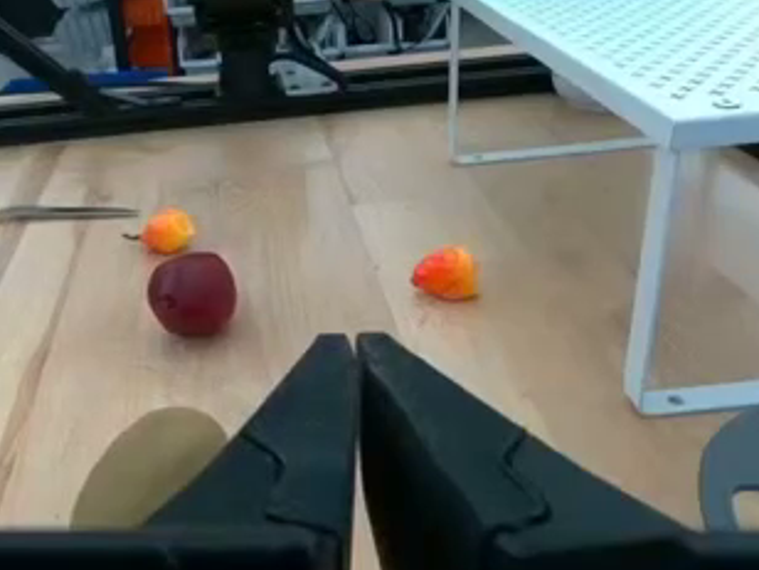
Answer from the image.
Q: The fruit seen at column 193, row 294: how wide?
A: Roughly 4.5 cm
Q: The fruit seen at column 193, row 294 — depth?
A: Roughly 41.2 cm
